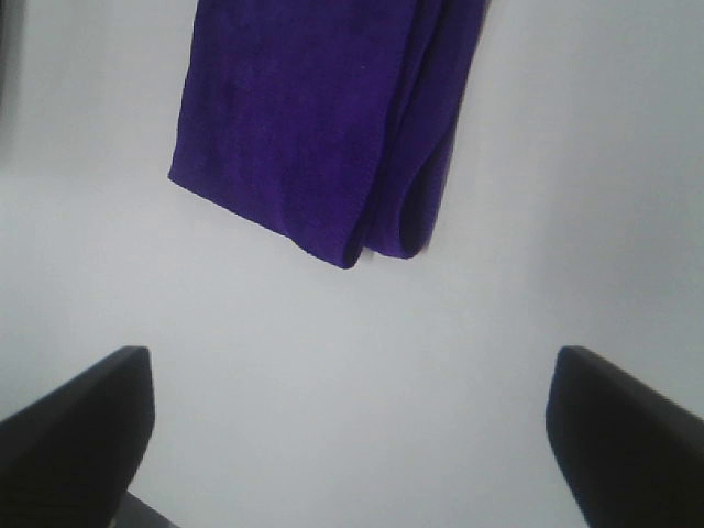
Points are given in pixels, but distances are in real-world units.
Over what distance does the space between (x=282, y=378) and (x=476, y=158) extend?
0.17 metres

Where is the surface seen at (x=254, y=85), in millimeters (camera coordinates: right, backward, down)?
(-53, -301, -87)

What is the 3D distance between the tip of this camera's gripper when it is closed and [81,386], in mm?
53

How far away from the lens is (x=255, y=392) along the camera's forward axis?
33.7 centimetres

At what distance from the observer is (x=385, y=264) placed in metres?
0.28

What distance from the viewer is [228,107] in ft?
1.03

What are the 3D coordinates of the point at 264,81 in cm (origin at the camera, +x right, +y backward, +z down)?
(-4.7, -29.8, -8.8)

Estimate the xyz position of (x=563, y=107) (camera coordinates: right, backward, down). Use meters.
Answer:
(0.090, -0.236, -0.059)

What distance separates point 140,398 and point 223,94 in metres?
0.23

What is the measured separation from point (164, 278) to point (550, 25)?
273 millimetres

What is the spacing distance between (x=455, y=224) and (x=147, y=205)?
21.5cm

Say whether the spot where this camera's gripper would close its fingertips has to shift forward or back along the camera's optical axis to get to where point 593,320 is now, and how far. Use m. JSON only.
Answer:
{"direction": "forward", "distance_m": 0.116}

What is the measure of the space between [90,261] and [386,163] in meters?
0.26

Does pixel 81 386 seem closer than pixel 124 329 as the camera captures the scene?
Yes

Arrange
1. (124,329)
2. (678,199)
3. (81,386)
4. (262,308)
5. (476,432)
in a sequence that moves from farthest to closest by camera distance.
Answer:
(124,329), (262,308), (476,432), (678,199), (81,386)

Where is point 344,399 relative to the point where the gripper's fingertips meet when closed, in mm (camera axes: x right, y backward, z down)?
(-4, -183, 54)

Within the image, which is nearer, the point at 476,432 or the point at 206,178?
the point at 476,432

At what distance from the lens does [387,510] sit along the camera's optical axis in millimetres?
296

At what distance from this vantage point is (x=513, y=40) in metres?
0.24

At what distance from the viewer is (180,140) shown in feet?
1.12

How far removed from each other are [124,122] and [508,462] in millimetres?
314

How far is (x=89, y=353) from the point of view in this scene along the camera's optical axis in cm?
41.8

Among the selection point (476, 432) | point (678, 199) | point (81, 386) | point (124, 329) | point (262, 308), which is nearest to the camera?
point (81, 386)

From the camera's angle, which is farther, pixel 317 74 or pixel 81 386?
pixel 317 74

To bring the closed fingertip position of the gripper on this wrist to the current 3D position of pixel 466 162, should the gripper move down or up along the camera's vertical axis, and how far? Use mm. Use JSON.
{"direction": "up", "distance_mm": 70}

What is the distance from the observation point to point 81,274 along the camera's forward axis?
412 mm

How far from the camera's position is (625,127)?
225mm
